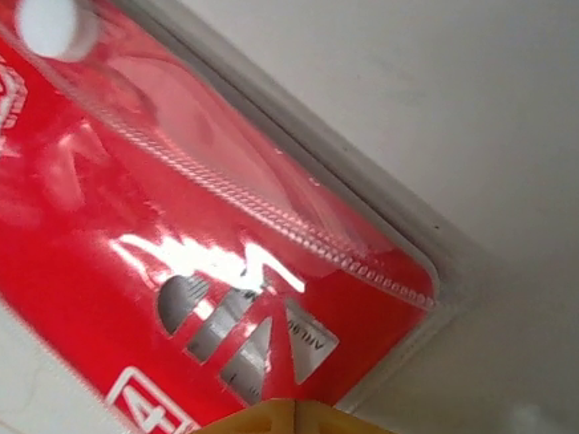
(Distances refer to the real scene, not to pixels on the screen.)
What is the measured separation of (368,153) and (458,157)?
0.047ft

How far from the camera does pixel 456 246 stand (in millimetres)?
85

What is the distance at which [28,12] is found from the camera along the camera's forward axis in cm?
9.2

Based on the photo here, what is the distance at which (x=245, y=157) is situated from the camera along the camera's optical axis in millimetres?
91

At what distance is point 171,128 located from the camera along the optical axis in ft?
0.30

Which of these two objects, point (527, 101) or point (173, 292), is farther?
point (173, 292)

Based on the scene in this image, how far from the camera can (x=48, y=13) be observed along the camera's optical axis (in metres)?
0.09

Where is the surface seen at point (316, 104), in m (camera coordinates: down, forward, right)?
(-0.019, 0.088, 0.005)

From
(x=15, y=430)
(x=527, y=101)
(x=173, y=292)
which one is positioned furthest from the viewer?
(x=15, y=430)

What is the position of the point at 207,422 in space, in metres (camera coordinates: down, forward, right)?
(0.043, 0.106, -0.017)

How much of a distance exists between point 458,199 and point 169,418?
0.07 metres

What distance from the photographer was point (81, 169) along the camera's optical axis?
0.10 metres

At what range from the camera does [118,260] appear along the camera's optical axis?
0.340 feet

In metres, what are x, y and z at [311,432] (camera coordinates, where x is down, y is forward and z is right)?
(0.032, 0.076, 0.003)

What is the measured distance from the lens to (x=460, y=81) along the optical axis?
79 millimetres

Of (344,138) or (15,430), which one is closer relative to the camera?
(344,138)

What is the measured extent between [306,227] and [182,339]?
36 mm

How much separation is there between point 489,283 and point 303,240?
31mm

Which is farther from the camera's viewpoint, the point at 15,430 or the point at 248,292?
the point at 15,430

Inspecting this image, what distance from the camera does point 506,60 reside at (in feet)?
0.25

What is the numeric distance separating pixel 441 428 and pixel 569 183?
4.9 cm

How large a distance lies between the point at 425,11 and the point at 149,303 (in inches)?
2.85

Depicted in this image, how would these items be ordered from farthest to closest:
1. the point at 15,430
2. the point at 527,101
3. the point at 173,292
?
the point at 15,430, the point at 173,292, the point at 527,101
